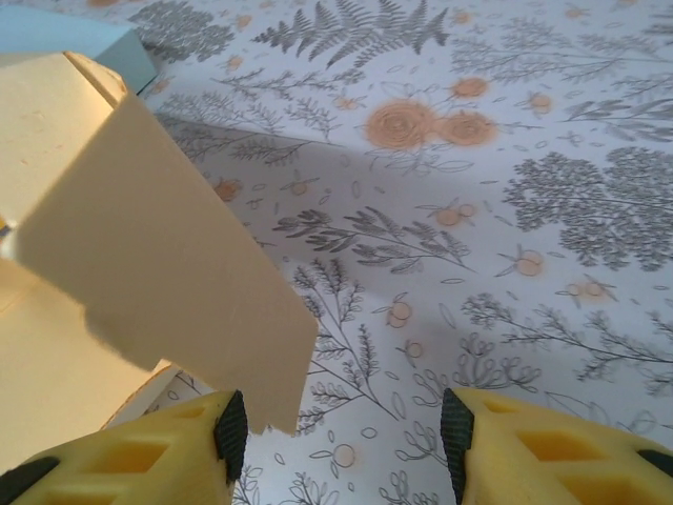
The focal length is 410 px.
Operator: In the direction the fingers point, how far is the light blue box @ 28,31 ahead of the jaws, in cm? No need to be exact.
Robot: around 29 cm
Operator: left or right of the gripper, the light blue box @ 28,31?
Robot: left
